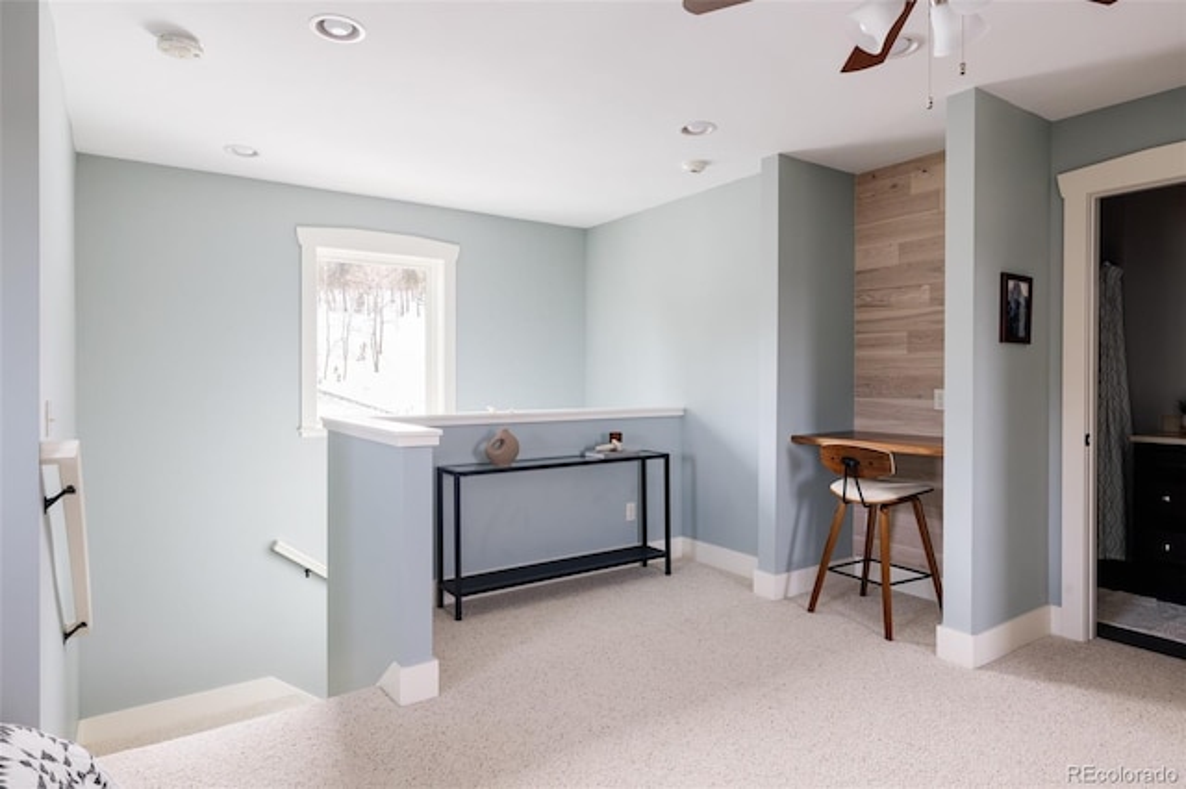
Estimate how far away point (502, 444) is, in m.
3.719
